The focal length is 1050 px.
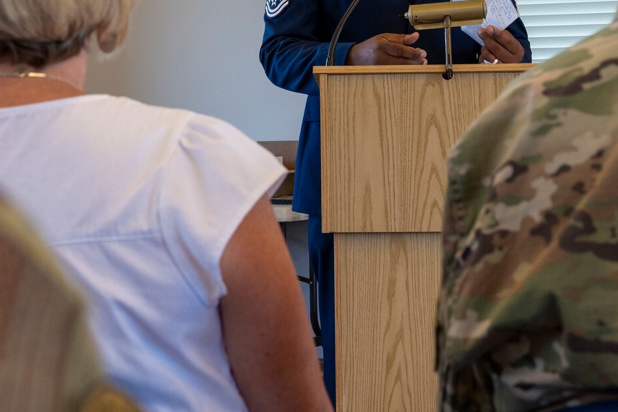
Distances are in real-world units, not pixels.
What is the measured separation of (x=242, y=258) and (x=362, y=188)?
121cm

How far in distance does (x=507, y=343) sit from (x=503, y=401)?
0.07 metres

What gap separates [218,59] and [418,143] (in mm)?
2438

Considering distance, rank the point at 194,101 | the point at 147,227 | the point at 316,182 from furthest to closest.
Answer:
the point at 194,101 > the point at 316,182 > the point at 147,227

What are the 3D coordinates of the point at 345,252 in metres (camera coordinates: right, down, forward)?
(0.08, 0.10, 2.31)

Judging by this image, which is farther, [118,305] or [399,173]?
[399,173]

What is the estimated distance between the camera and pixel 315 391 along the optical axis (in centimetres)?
121

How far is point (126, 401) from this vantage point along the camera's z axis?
236 mm

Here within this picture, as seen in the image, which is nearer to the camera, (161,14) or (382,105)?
(382,105)

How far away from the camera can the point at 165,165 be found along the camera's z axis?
41.8 inches

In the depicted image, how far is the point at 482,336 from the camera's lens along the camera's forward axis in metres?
1.01

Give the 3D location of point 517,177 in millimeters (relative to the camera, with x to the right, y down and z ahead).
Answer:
(204, -27, 1015)

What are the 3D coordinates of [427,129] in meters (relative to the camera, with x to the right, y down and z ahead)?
(0.25, -0.16, 2.25)

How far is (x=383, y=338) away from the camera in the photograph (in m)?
2.27

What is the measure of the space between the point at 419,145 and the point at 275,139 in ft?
7.17

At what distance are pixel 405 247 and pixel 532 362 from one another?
127 centimetres

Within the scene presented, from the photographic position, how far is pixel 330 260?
2753mm

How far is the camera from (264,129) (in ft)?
14.6

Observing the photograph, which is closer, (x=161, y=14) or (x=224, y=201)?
(x=224, y=201)

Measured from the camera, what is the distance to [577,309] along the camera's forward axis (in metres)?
0.94

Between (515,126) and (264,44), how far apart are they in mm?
2060

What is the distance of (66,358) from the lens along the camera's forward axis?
208mm

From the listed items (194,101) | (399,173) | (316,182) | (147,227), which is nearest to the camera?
(147,227)
